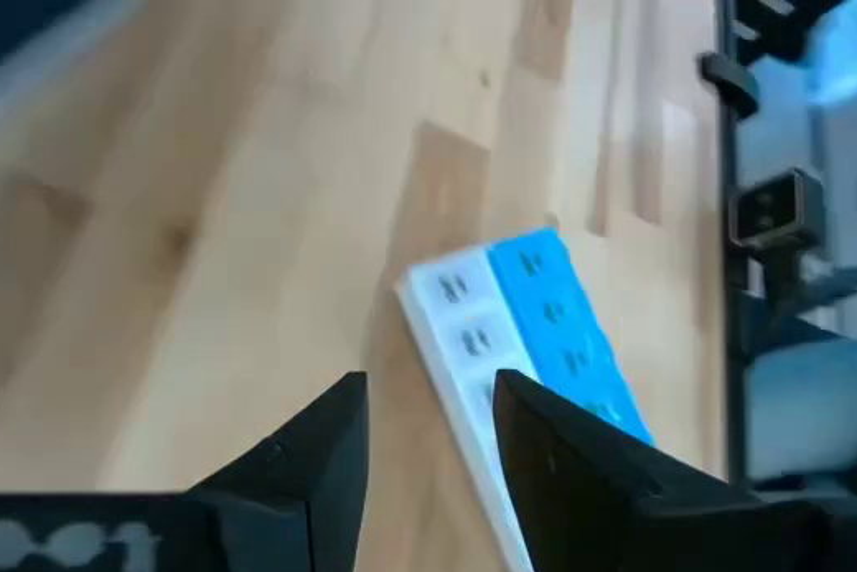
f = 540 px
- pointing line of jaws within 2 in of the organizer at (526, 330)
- No.
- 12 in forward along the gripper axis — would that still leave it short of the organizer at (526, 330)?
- No.
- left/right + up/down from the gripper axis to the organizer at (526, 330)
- Right by 2.1 in, down by 1.7 in.
